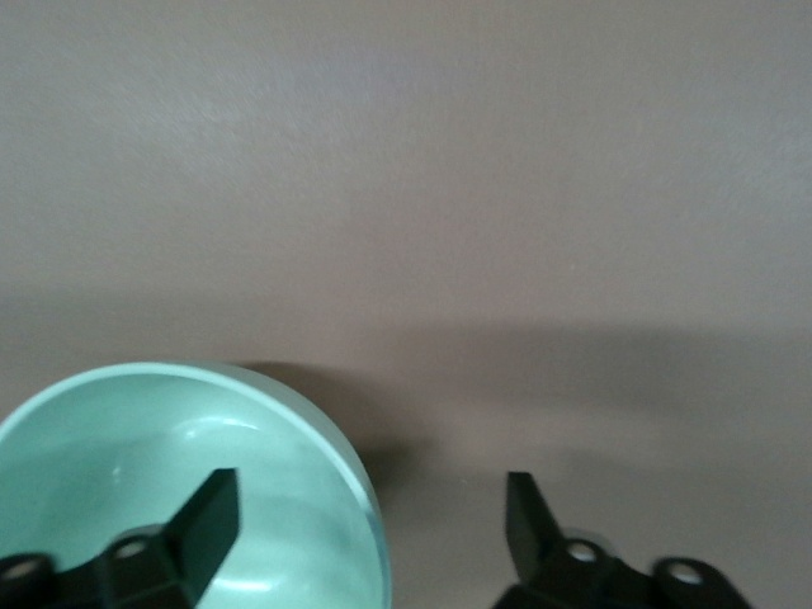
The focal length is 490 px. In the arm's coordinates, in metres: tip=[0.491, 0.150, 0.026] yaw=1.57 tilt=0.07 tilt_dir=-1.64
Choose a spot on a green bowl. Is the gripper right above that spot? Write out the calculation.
Green bowl: pixel (105, 451)
Where the gripper would land: (376, 485)
Offset right in the picture ≈ -0.102 m
Offset up in the picture ≈ 0.006 m
Picture right, in the arm's axes = (cos(yaw), sin(yaw)) = (cos(1.57), sin(1.57)) = (0.001, 1.000)
Picture up, in the arm's axes = (-sin(yaw), cos(yaw)) = (-1.000, 0.001)
Move = offset right × picture right + offset up × picture up = -0.102 × (0.001, 1.000) + 0.006 × (-1.000, 0.001) = (-0.006, -0.102) m
New position = tip + move = (0.491, 0.150) + (-0.006, -0.102) = (0.485, 0.048) m
Distance to move = √((-0.006)² + (-0.102)²) = 0.102 m
Lined up (within 0.02 m)? 0.102 ≥ 0.02, so no
